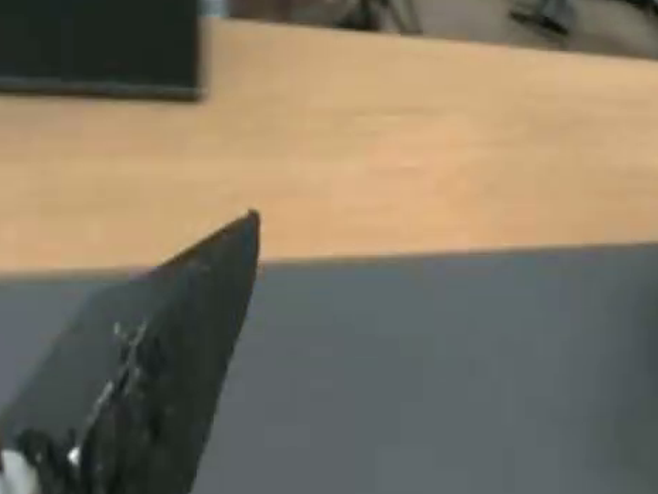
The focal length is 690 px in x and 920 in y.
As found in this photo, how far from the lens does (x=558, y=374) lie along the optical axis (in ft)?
1.380

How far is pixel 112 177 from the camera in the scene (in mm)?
490

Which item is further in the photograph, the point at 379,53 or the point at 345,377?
the point at 379,53

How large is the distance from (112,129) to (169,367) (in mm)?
444

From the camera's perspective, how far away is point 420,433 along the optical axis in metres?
0.381

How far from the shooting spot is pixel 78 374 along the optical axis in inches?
3.66

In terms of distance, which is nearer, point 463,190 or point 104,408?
point 104,408

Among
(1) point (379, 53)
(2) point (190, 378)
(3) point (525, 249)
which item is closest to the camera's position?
(2) point (190, 378)

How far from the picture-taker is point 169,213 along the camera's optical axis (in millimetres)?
474

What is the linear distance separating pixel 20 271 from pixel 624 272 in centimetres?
40.1

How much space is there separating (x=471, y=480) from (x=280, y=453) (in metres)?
0.101

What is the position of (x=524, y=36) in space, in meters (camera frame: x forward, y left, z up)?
(2.850, -0.834, 0.678)

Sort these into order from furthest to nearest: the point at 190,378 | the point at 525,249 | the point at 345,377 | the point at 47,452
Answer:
1. the point at 525,249
2. the point at 345,377
3. the point at 190,378
4. the point at 47,452

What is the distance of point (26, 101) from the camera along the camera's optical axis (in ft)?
1.738

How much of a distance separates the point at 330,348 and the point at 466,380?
8.3cm

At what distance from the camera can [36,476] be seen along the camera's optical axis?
3.25 inches

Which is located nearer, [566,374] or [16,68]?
[566,374]

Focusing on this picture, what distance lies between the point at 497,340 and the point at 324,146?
190 mm

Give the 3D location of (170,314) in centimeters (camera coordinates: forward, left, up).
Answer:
(10.4, 2.2, -0.7)

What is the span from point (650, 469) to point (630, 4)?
3.339m

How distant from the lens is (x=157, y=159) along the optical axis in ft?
1.668

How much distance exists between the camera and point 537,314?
0.456 meters

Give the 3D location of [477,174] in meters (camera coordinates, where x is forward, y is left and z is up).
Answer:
(0.556, -0.123, 0.045)
